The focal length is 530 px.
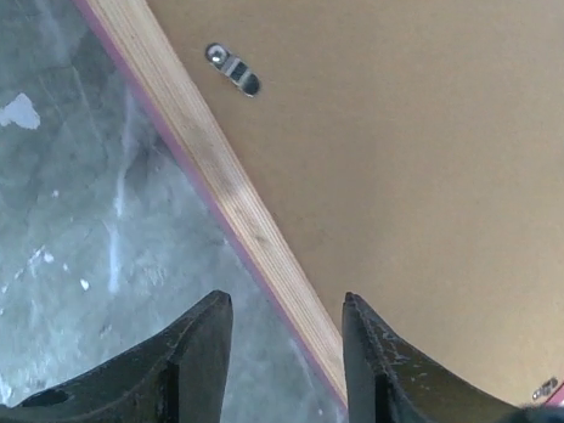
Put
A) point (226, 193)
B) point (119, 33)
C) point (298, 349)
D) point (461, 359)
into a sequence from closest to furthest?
point (119, 33), point (226, 193), point (298, 349), point (461, 359)

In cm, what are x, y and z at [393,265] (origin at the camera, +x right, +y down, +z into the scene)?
(5.3, 2.6, 24.5)

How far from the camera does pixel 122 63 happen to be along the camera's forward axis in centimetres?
17.8

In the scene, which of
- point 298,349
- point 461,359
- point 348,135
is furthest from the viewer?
point 461,359

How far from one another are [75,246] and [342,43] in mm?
124

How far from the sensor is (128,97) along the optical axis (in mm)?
183

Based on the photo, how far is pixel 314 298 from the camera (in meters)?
0.22

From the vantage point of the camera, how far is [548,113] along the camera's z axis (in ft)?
0.89

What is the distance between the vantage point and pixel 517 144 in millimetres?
266

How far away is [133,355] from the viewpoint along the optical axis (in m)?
0.10

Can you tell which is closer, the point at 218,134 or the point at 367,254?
the point at 218,134

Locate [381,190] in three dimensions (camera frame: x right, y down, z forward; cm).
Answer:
(4.4, -0.9, 23.1)

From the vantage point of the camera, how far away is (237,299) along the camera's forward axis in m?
0.22

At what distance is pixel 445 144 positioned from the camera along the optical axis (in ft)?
0.80

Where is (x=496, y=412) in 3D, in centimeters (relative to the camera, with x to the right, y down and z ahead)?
(2.9, 2.7, 6.7)

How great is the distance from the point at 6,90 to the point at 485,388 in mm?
285

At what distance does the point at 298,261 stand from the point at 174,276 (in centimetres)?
4.9

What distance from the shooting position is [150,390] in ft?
0.26

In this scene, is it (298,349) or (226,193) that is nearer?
(226,193)

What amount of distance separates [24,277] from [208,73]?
94 mm

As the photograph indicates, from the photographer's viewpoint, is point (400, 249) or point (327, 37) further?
point (400, 249)

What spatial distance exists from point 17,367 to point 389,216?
160 mm

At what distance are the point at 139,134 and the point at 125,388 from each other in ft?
0.40
